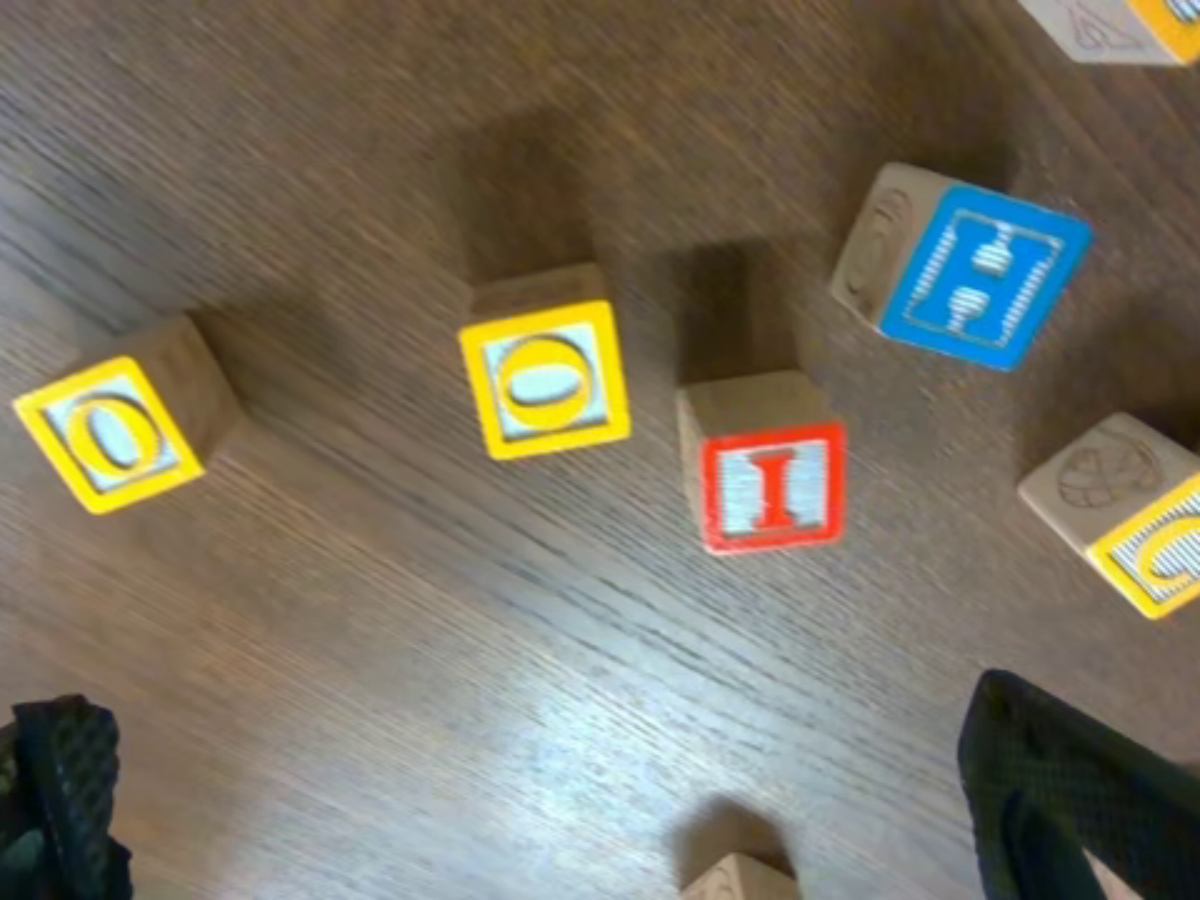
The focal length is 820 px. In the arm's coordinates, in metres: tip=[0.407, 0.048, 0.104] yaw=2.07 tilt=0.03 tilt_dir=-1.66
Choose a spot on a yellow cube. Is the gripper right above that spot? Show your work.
Yellow cube: pixel (131, 421)
Going straight down, the gripper lands at: (517, 446)
Error right in the image ≈ -0.080 m
Error up in the image ≈ 0.005 m
Image right, in the arm's axes = (cos(yaw), sin(yaw)) = (cos(2.07), sin(2.07)) = (-0.479, 0.878)
Image up, in the arm's axes = (-sin(yaw), cos(yaw)) = (-0.878, -0.479)
Move = error right × image right + error up × image up = -0.080 × (-0.479, 0.878) + 0.005 × (-0.878, -0.479) = (0.034, -0.073) m
Target = tip + move = (0.407, 0.048) + (0.034, -0.073) = (0.441, -0.025) m
Length of the move = √(0.034² + (-0.073)²) = 0.081 m
Lined up (within 0.02 m)? 0.081 ≥ 0.02, so no
